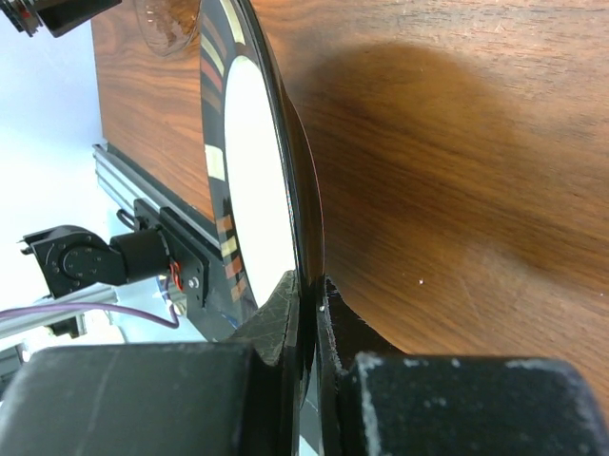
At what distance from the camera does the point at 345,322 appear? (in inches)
Approximately 3.6 inches
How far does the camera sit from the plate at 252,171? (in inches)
Approximately 8.9 inches
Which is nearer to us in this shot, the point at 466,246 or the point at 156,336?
The point at 466,246
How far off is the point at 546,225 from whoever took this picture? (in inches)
Approximately 6.8 inches
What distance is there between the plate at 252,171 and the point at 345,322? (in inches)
Approximately 6.0 inches
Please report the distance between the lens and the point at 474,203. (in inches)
Approximately 7.7 inches
